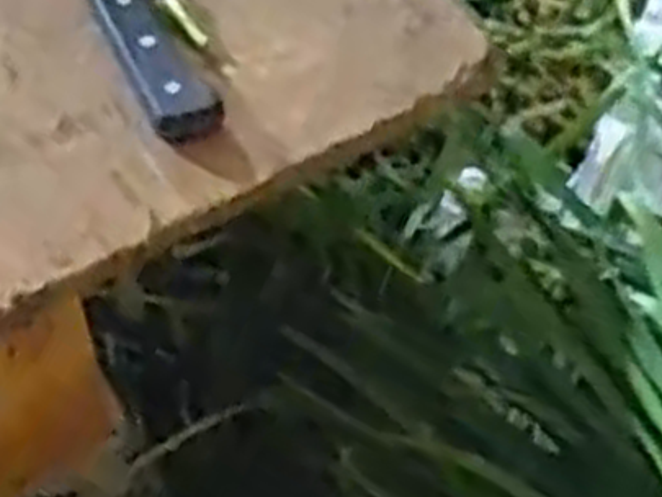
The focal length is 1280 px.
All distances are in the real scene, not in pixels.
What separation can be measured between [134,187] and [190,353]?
218 millimetres

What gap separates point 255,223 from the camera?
0.719 metres

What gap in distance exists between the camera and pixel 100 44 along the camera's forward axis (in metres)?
0.569

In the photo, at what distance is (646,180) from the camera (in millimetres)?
601

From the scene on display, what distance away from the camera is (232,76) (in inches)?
22.49

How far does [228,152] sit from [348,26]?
9.7 centimetres

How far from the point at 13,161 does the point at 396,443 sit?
21.1cm

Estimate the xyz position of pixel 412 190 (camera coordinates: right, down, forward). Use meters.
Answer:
(0.047, -0.034, 0.766)

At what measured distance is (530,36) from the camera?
86.5 centimetres

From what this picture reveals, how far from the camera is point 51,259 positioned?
505 mm

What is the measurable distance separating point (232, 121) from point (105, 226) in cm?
7.5

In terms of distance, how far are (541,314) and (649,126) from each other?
99mm

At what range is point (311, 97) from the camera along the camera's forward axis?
562mm

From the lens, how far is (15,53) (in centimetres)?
57.6

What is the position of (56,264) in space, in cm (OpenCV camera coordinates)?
(-10.9, 0.6, 50.4)

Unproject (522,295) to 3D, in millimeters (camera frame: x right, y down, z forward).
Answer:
(85, 21, 595)

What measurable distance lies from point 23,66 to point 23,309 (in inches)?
4.99

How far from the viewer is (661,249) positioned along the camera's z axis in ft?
1.833
